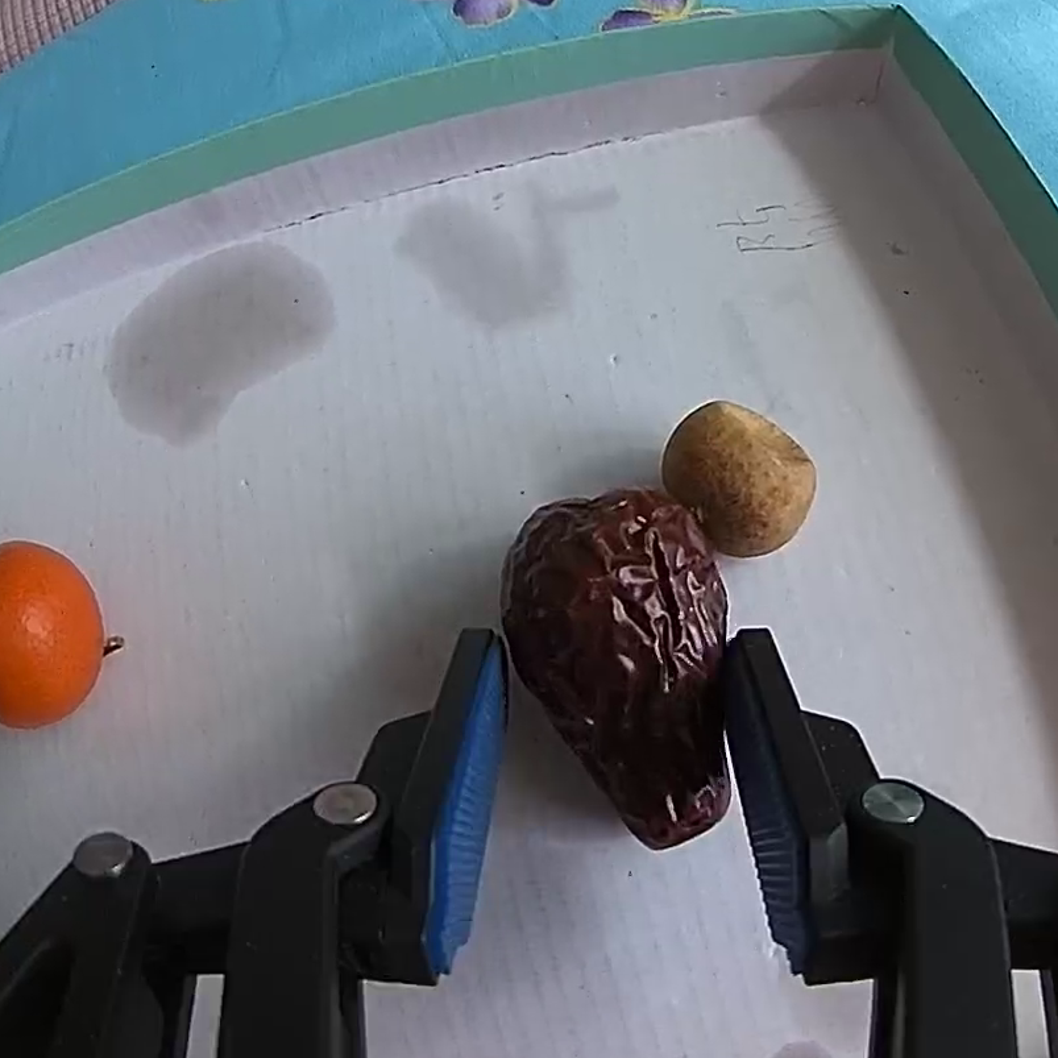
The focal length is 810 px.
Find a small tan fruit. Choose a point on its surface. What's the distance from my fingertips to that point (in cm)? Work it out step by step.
Where the fingertips would meet: at (612, 669), depth ≈ 12.9 cm
Small tan fruit: at (739, 477), depth ≈ 12.6 cm
Forward = object depth - fingertip depth = 12.6 - 12.9 = -0.3 cm
Right of the fingertips ≈ 2.0 cm
Down from the fingertips ≈ -3.2 cm
Distance = √(forward² + right² + down²) = √((-0.3)² + 2.0² + (-3.2)²) = 3.8 cm
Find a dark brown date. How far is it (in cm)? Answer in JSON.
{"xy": [627, 655], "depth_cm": 11.0}
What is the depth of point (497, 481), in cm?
15.1
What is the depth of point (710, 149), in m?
0.184
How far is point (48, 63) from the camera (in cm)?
23.4
